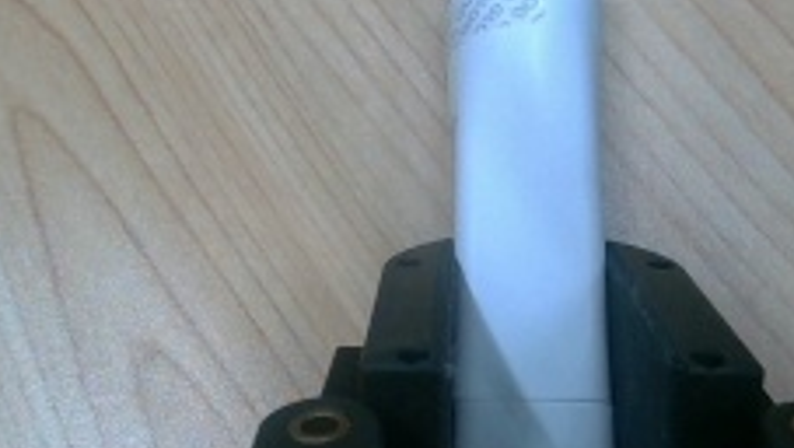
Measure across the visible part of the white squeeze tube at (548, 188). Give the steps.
Actual span ≈ 1.8 cm
Endpoints: (457, 190), (600, 188)
Span in the image = sqrt((600 - 457)^2 + (190 - 188)^2) = 143 px
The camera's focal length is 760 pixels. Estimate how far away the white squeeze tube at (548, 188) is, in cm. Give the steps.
Depth = focal length * actual span / span in the image = 760 * 1.8 / 143 = 9.6 cm
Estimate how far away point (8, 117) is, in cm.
12.7
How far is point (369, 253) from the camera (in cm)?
11.9
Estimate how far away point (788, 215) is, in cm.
12.1
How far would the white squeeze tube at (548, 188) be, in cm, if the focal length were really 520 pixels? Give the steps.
Depth = focal length * actual span / span in the image = 520 * 1.8 / 143 = 6.5 cm
